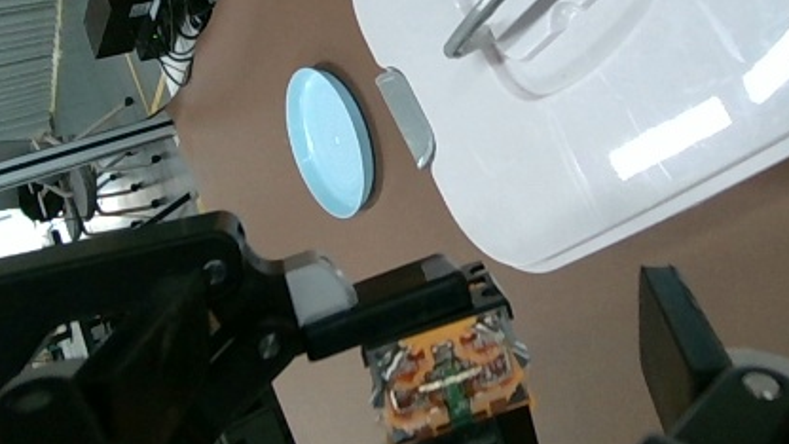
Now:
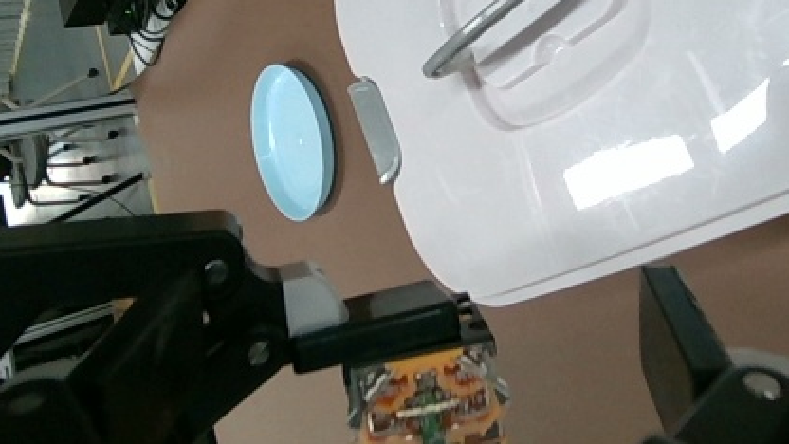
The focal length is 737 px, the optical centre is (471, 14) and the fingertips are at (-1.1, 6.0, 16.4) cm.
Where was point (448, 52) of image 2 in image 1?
[466, 30]
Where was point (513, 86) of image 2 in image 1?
[533, 56]
